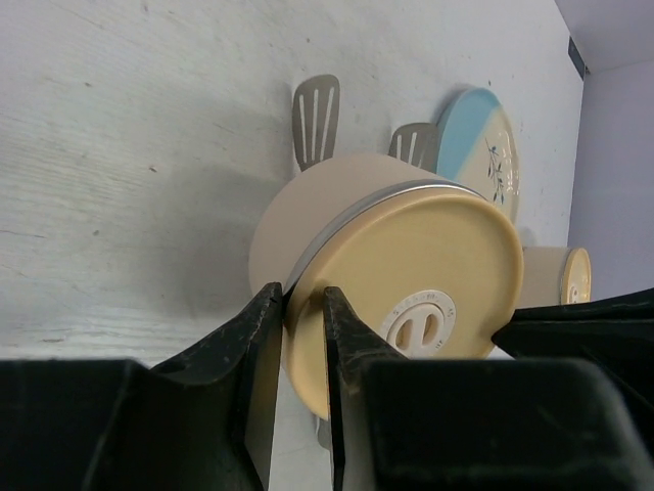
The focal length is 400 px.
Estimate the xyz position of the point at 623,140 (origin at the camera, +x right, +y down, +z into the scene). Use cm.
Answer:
(56.5, -20.2, 73.7)

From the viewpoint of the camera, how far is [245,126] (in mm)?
247

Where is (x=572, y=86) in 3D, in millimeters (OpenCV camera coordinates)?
(455, -292, 712)

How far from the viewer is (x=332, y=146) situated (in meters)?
0.283

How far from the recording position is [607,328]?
6.94 inches

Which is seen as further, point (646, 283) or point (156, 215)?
point (646, 283)

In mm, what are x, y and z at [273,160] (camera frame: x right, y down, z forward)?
(-30, -58, 263)

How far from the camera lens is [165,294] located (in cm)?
21.9

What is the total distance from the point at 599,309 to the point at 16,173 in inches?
10.54

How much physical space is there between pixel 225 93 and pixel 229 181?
51mm

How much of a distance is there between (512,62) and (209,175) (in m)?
0.472

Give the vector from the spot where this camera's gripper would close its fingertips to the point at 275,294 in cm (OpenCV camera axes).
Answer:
(-0.9, -0.2, -1.8)

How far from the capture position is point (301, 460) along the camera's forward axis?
297mm

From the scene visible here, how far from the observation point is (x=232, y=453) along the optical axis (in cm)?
5.6

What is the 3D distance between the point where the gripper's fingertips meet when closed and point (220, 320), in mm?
112

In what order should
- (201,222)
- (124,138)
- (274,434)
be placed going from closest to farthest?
1. (274,434)
2. (124,138)
3. (201,222)

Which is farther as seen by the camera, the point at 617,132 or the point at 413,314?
the point at 617,132

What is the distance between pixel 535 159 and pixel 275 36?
492mm

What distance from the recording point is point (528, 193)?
0.587 meters

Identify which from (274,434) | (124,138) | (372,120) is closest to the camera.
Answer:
(274,434)

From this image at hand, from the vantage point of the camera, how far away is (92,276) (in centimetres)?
19.3

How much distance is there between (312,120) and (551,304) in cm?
41.7

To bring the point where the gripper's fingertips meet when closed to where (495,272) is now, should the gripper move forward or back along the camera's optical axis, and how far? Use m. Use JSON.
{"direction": "forward", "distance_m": 0.031}

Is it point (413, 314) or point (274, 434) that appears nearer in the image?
point (274, 434)

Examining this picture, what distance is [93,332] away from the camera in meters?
0.195

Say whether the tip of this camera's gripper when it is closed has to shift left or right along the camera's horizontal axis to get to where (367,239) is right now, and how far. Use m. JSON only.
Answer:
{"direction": "right", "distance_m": 0.023}

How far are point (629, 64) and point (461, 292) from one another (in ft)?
2.786
